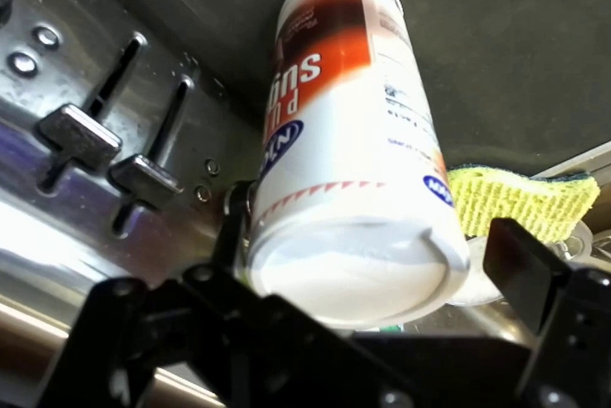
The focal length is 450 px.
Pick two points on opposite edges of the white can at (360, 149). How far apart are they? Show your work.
Real size: about 6.9 cm
Edge pixels: (264, 140), (441, 157)
Size in the image = sqrt((441 - 264)^2 + (157 - 140)^2) = 178 px
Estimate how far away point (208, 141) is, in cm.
25.3
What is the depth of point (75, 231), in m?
0.185
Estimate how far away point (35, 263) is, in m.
0.174
